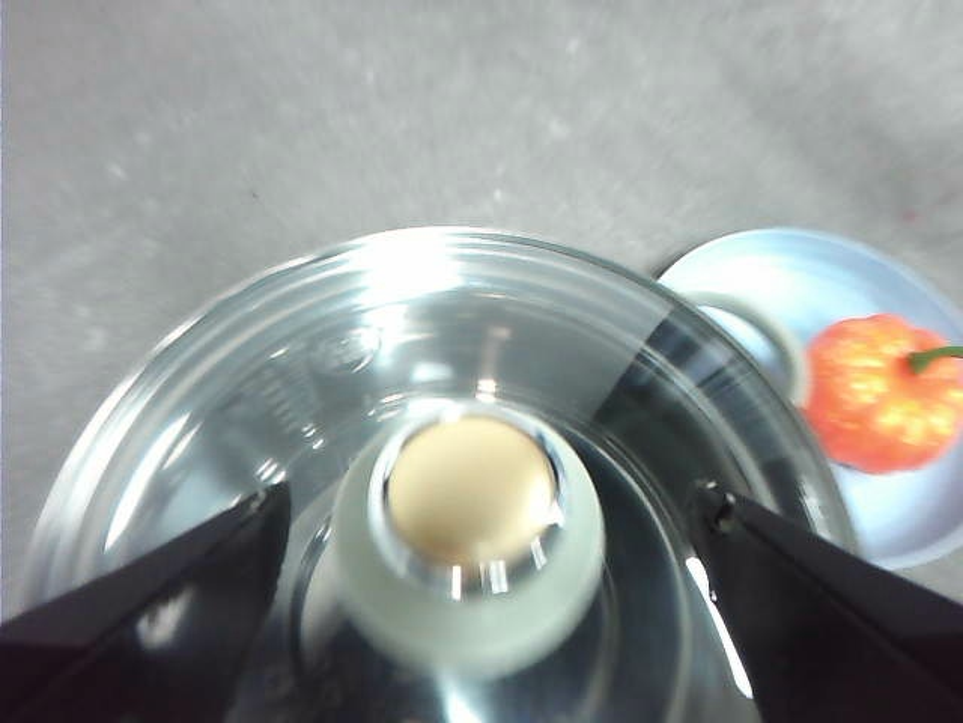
What is the Euclidean distance from the gripper fingertips to the plate at pixel x=814, y=279?
=> The Euclidean distance from the gripper fingertips to the plate at pixel x=814, y=279 is 0.362 metres.
In the wrist-mounted camera's picture, how far above or below the tool's aim does the lid at pixel x=489, y=413 appear?
=> The up/down move of the end effector in its own frame that lines it up with the lid at pixel x=489, y=413 is 0.002 metres up.
Tool tip moves 0.09 metres along its heading. Still short of the lid at pixel x=489, y=413 afterwards? (yes/no)
=> No
